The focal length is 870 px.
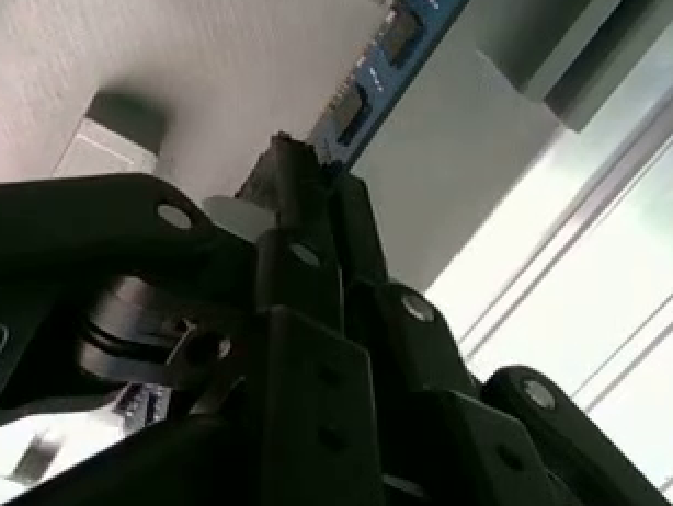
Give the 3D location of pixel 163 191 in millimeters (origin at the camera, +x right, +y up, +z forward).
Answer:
(-24, 9, 120)

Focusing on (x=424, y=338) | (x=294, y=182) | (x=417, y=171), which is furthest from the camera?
(x=417, y=171)

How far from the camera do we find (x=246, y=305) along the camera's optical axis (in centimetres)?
11.6

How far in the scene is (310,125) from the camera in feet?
0.620

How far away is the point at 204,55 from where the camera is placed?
178 millimetres

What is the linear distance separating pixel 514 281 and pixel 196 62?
0.313 ft

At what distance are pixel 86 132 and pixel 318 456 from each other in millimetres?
112

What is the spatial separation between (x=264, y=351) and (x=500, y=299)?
13.6 centimetres

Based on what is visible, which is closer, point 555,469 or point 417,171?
point 555,469

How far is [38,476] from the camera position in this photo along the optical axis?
241 mm

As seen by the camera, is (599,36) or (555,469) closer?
(555,469)

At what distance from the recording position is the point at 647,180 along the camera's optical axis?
209 millimetres

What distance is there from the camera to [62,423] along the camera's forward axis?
23.2cm

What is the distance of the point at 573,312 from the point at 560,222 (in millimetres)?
27

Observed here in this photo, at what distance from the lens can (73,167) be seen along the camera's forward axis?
0.584 feet

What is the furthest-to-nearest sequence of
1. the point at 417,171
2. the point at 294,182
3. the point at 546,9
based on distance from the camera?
the point at 417,171, the point at 546,9, the point at 294,182

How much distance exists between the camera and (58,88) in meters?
0.178

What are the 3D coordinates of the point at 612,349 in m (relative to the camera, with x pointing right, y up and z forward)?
(0.071, -0.025, 0.233)

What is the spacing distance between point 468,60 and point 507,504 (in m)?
0.117

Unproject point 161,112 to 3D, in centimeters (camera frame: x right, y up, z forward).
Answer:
(-3.8, 3.0, 18.4)

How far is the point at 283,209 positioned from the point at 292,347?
46mm

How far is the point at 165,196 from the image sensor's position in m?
0.119

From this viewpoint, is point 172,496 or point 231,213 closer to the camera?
point 172,496
